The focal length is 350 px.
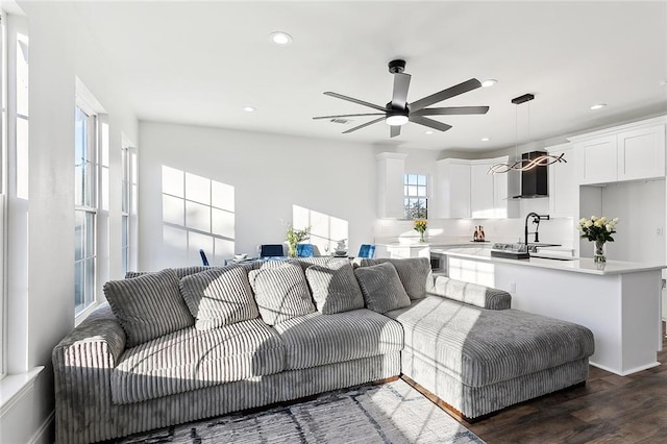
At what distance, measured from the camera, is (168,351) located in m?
2.25

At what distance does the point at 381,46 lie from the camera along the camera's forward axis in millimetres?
3041

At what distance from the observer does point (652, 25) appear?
2.70m

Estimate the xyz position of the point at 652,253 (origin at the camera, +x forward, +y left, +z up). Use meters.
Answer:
(5.02, -4.65, -0.46)

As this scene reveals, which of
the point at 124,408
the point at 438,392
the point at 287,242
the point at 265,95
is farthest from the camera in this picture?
the point at 287,242

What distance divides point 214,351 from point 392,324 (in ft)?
4.65

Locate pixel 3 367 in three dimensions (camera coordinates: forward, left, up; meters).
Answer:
(1.76, 1.69, -0.74)

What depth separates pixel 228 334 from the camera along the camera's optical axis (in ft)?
8.41

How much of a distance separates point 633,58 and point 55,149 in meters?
4.81

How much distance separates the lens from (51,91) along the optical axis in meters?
2.12

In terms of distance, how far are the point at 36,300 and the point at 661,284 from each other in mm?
4927

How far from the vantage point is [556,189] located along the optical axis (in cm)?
600

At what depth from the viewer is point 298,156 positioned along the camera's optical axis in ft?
20.8

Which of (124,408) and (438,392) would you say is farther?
(438,392)

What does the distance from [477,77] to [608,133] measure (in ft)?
9.26

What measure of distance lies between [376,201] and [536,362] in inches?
189

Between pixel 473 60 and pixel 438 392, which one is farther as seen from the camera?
pixel 473 60

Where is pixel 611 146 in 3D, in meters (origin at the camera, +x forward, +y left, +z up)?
(5.04, -4.05, 1.10)

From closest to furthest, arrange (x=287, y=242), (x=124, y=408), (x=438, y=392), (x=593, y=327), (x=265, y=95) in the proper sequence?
1. (x=124, y=408)
2. (x=438, y=392)
3. (x=593, y=327)
4. (x=265, y=95)
5. (x=287, y=242)

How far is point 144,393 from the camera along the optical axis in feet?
6.86

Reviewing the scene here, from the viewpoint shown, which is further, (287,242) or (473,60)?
(287,242)

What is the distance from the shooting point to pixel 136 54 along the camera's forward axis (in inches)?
127

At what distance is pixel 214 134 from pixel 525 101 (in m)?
4.63
